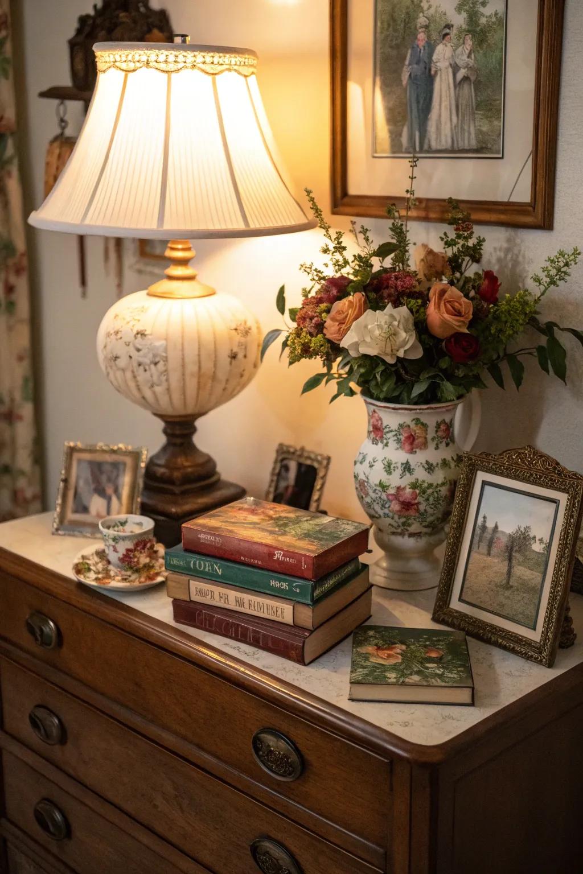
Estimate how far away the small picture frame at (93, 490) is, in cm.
164.0
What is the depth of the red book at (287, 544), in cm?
127.9
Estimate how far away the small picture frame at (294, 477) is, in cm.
169.1
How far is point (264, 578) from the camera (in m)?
1.25
